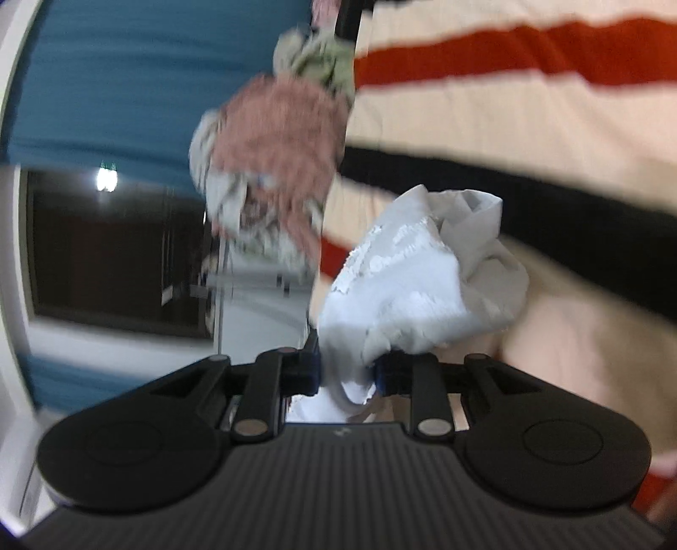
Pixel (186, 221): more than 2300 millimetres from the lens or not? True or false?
false
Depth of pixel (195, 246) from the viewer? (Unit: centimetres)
173.1
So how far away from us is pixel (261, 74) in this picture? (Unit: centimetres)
140.9
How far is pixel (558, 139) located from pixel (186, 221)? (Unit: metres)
1.834
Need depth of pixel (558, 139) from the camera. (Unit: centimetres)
21.6
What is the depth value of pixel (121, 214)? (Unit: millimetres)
1508
